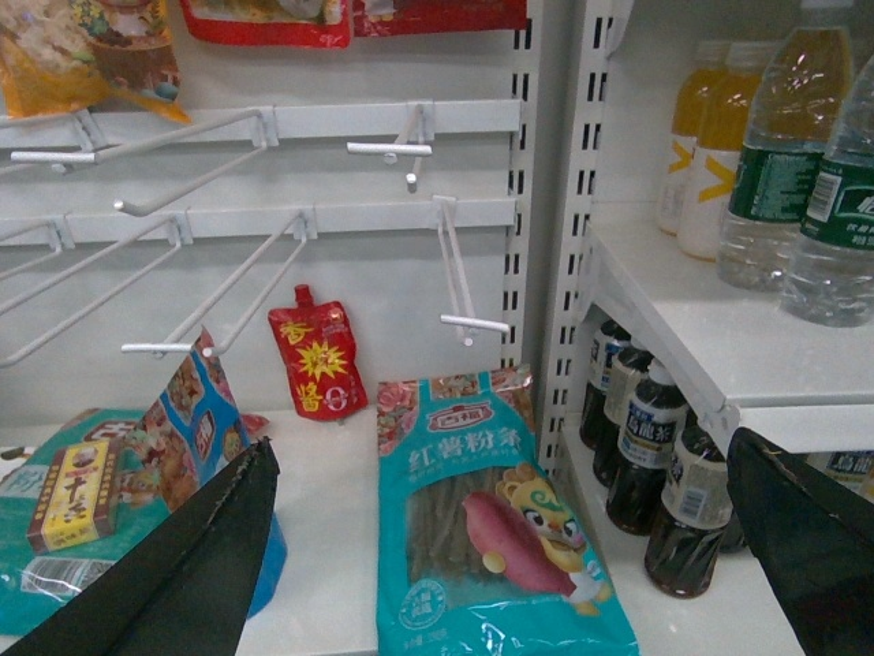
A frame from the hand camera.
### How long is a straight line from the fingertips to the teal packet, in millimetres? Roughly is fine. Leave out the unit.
426

